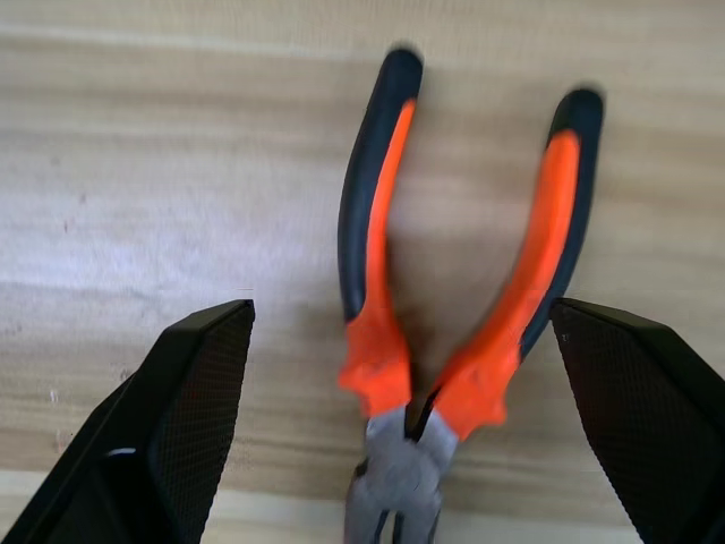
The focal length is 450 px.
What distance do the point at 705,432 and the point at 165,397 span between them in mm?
74

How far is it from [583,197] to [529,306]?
36 mm

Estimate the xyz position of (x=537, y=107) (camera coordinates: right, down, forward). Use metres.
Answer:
(0.058, -0.053, 0.143)

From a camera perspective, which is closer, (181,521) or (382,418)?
(181,521)

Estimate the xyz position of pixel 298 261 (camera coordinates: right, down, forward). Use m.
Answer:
(-0.018, -0.003, 0.142)

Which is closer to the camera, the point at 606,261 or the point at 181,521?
the point at 181,521

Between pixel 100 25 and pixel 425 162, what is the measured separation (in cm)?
11.5

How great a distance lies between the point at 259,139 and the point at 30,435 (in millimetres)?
120

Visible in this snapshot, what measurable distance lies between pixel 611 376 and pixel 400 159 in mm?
88

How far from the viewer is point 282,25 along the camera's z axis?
146mm

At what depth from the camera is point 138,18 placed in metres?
0.144

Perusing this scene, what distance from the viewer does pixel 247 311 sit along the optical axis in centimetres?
9.7

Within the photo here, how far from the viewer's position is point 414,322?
0.138 metres

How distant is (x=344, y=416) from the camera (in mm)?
139

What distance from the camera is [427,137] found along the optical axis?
141mm

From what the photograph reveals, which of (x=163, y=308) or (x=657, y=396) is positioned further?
(x=163, y=308)

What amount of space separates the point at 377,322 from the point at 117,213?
93 mm

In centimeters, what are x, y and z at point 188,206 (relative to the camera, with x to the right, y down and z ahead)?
(-5.5, -2.1, 14.5)

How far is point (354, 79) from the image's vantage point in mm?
145

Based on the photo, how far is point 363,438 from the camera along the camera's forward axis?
0.454ft

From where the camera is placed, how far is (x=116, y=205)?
5.68 inches
